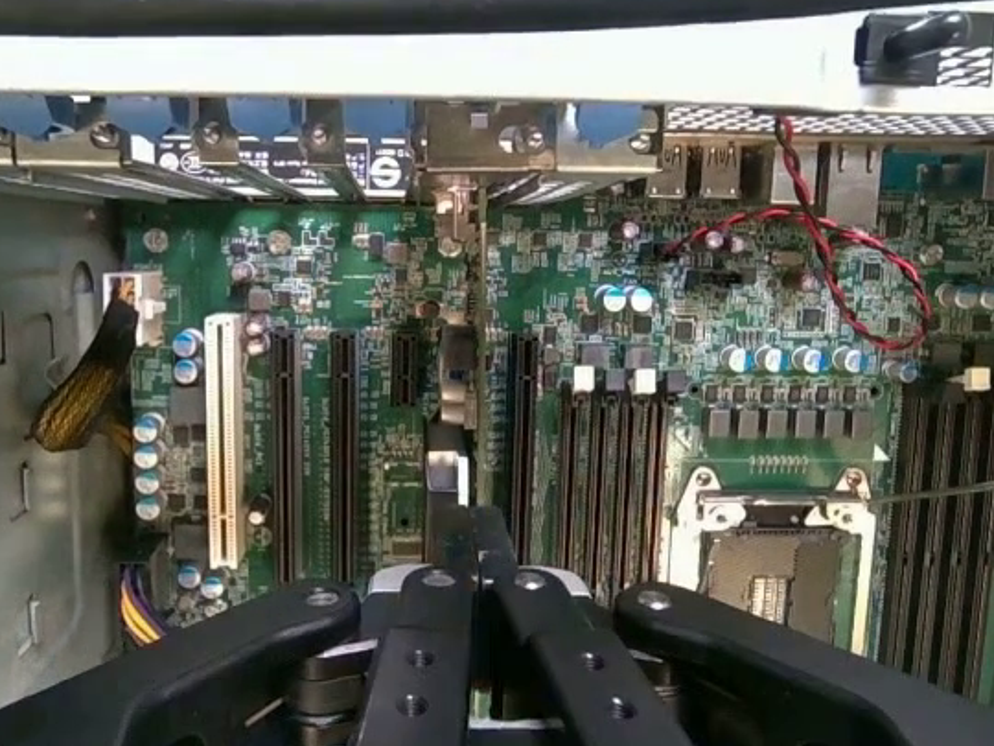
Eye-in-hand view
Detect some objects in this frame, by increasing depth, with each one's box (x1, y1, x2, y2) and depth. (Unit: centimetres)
black yellow wire bundle: [29, 295, 138, 451], 18.3 cm
black yellow wire bundle: [120, 567, 166, 647], 22.6 cm
white PCI slot: [204, 313, 247, 567], 24.0 cm
black memory slot: [269, 328, 304, 584], 24.6 cm
black memory slot: [329, 330, 359, 582], 24.6 cm
black memory slot: [506, 333, 539, 564], 24.6 cm
black memory slot: [390, 332, 420, 407], 24.8 cm
black memory slot: [554, 383, 585, 569], 25.2 cm

